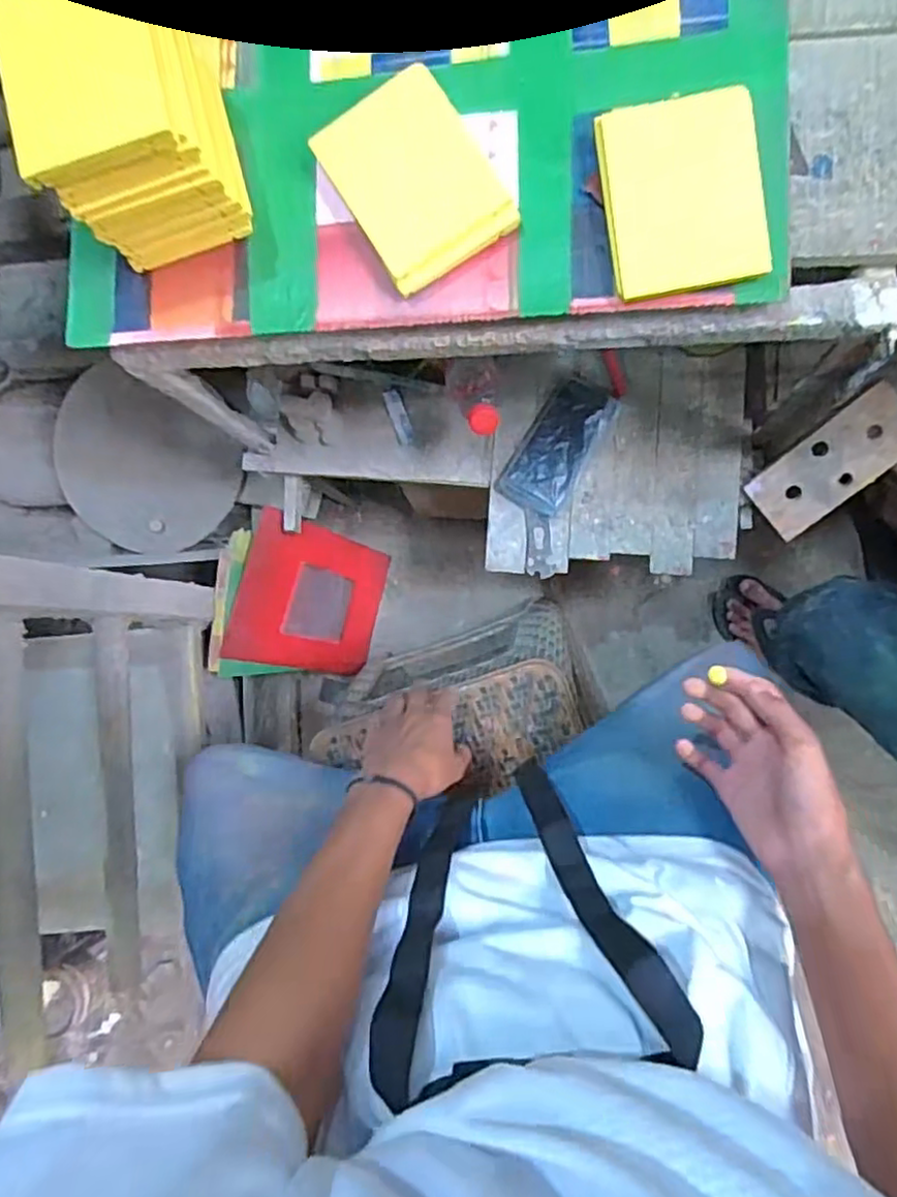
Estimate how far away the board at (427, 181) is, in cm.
56.1
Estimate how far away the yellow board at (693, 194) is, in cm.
52.4
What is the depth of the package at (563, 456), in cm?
85.7
